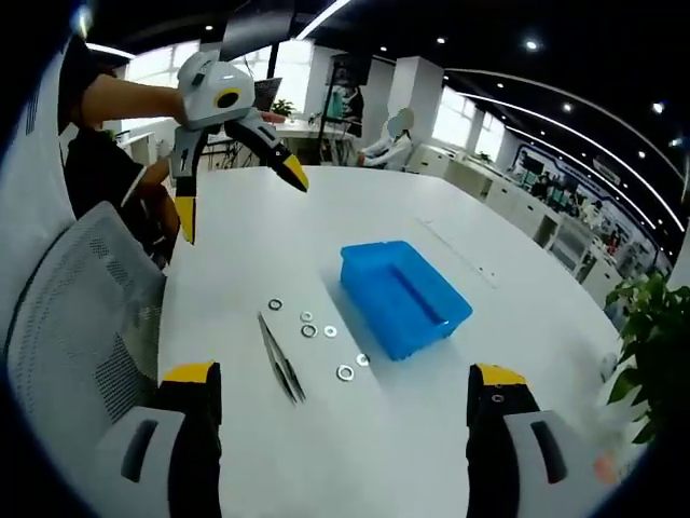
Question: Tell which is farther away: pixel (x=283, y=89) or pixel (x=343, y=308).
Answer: pixel (x=283, y=89)

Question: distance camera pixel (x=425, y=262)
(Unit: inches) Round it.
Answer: around 13 inches

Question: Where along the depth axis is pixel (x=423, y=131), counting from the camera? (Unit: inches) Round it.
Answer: around 153 inches

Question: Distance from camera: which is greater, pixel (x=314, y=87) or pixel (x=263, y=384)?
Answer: pixel (x=314, y=87)

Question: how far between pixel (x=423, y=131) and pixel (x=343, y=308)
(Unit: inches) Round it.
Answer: around 188 inches

